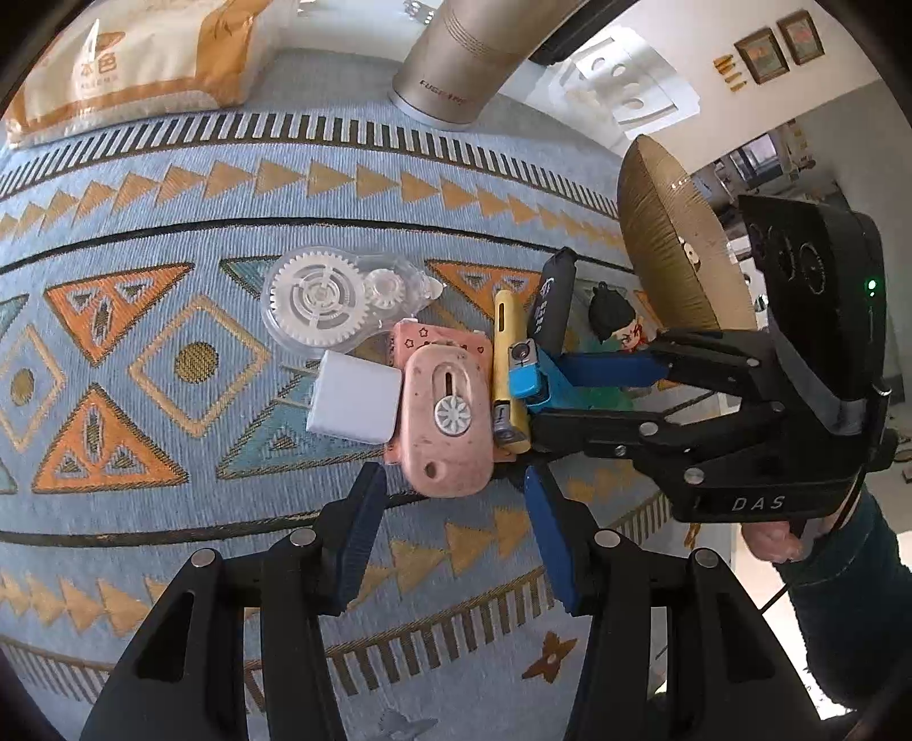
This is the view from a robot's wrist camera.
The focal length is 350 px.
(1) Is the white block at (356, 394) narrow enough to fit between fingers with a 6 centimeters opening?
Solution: Yep.
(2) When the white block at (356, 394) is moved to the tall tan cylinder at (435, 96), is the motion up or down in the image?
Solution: Up.
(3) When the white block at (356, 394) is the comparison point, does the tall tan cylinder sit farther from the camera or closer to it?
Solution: Farther.
